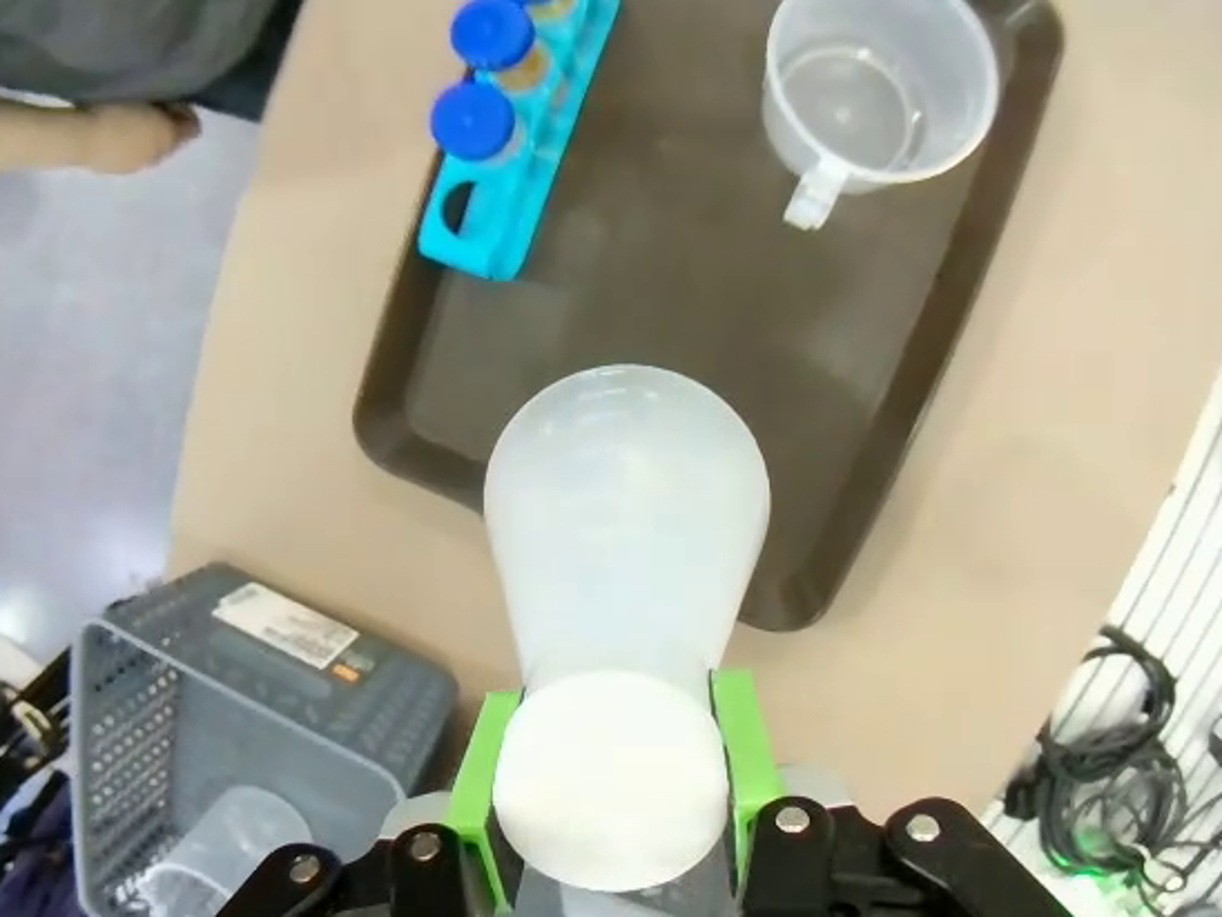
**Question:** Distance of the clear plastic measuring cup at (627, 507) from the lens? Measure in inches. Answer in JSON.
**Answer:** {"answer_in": 7.0}

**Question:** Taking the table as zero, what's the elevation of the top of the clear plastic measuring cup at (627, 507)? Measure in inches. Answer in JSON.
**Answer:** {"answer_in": 13.7}

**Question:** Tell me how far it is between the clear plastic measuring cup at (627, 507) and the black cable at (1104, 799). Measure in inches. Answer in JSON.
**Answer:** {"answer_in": 26.2}

